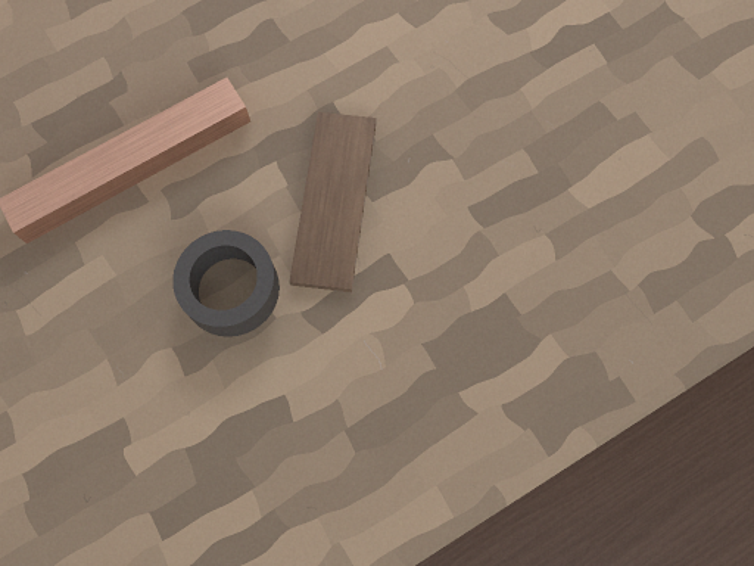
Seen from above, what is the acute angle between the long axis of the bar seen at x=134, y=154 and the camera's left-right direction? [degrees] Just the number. 31
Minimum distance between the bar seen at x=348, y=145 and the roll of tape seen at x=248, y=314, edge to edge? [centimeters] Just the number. 0.5
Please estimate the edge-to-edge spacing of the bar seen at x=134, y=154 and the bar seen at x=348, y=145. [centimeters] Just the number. 3.5
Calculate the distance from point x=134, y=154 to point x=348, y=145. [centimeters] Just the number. 10.7
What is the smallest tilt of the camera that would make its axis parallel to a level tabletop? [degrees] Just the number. 72
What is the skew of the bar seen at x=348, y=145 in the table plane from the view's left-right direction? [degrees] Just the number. 83
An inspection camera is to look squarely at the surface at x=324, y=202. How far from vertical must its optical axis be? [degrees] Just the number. 0
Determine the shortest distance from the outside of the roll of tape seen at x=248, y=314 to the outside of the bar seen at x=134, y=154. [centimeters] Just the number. 5.2
